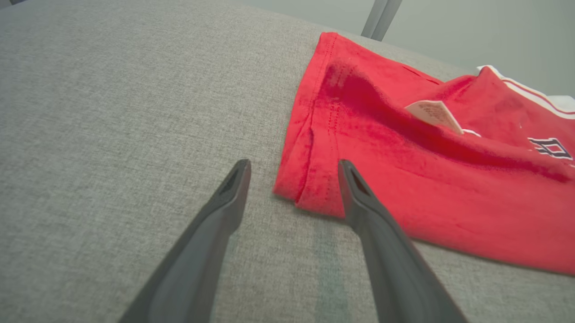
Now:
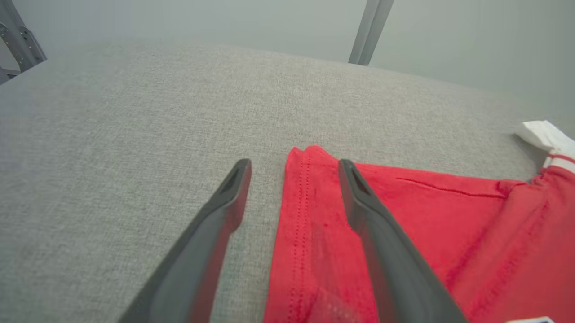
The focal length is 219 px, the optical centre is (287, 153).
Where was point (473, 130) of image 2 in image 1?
hidden
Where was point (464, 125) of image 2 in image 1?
hidden
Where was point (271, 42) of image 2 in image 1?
[280, 12]
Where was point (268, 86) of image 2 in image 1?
[273, 40]
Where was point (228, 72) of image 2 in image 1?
[232, 22]
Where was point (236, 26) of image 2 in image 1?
out of view
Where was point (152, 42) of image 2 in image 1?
out of view
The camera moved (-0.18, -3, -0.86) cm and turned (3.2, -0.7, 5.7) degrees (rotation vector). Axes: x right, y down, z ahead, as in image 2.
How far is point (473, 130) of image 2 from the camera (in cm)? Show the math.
Match in image 1: hidden, so can't triangulate
Depth ≈ 23.9 cm
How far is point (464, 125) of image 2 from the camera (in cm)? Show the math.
Match in image 1: hidden, so can't triangulate
Depth ≈ 24.3 cm
